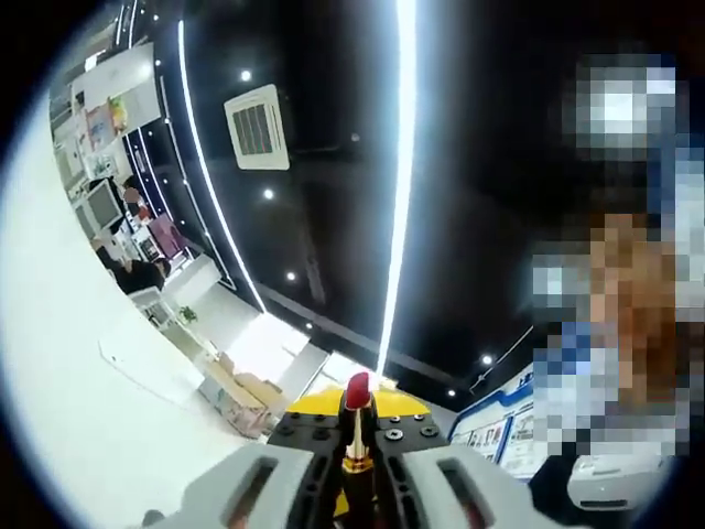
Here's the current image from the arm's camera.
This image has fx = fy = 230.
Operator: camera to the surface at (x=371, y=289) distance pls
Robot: approximately 3.21 meters
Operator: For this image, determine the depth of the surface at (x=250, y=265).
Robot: approximately 4.45 meters
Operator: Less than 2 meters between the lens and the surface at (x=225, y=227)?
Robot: no
